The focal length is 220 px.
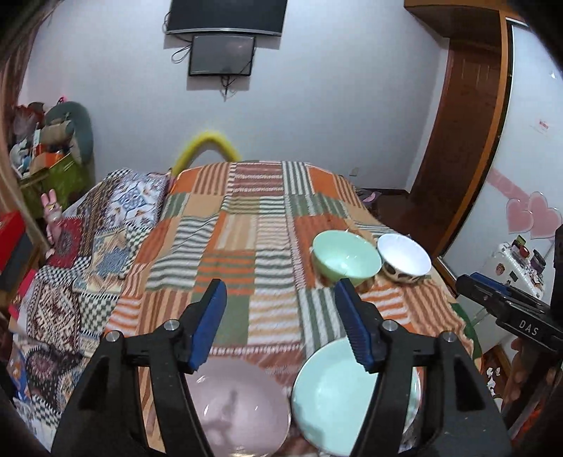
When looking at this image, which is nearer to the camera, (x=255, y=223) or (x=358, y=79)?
(x=255, y=223)

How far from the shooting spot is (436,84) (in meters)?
1.436

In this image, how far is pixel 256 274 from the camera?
1.355 feet

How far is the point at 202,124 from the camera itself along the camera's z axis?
125.6cm

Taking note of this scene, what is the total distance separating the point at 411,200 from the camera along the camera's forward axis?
7.014 ft

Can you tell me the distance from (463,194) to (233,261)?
2.053m

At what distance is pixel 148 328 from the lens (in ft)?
1.007

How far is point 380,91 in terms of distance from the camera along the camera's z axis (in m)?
1.418

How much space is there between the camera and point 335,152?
66.55 inches

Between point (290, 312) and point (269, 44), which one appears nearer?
point (290, 312)

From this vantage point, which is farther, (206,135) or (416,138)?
(416,138)

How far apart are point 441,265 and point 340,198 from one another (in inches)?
43.11

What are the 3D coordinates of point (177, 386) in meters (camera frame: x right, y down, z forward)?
(-0.032, 0.049, 0.047)

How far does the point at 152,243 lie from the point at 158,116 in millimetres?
1074

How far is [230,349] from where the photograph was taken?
28.8 centimetres

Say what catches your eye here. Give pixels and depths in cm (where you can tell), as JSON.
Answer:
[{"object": "wooden wardrobe", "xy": [465, 123]}, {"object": "white bowl", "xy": [405, 262], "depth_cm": 46.1}, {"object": "light green plate", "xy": [327, 397], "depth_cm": 22.4}, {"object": "striped patchwork blanket", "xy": [239, 246], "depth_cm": 48.1}, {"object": "pink plate", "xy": [236, 408], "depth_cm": 20.4}, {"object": "green bowl", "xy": [343, 257], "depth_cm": 45.1}]

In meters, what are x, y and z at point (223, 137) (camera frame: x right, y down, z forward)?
(-0.402, -0.619, 1.360)

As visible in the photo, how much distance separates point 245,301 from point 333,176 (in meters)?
0.671
